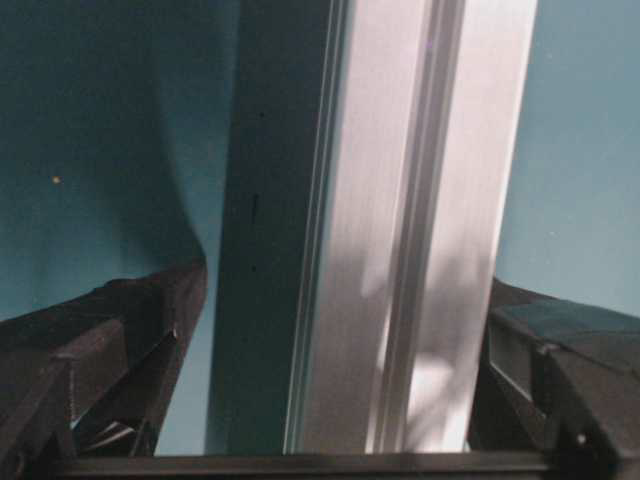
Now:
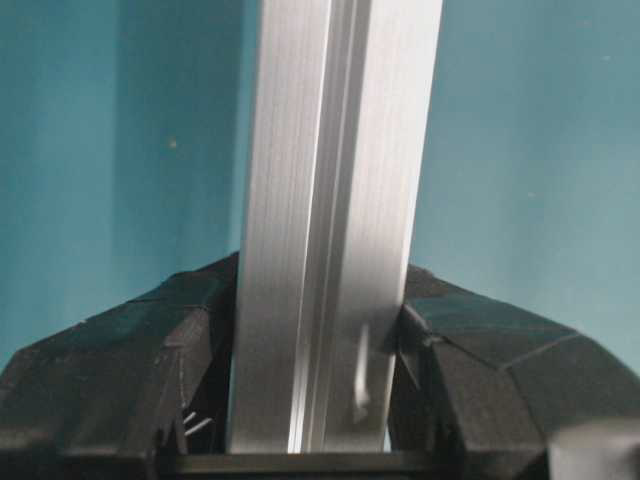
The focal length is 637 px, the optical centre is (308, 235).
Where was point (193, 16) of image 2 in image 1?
out of view
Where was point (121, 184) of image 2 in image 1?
out of view
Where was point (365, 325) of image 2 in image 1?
moved
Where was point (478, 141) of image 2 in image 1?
[574, 180]
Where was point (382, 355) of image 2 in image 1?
moved
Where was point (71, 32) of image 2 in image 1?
out of view
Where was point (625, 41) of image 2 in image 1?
out of view
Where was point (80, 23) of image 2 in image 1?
out of view
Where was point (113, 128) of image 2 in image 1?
out of view
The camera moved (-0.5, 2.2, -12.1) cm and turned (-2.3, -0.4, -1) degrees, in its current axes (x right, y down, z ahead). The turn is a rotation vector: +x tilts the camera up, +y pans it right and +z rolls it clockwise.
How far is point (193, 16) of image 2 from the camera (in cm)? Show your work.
Same point in image 1: out of view, so can't triangulate
Depth by eye ~ 27.3 cm
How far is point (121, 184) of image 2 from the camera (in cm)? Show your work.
Same point in image 1: out of view, so can't triangulate
Depth by eye ~ 28.7 cm
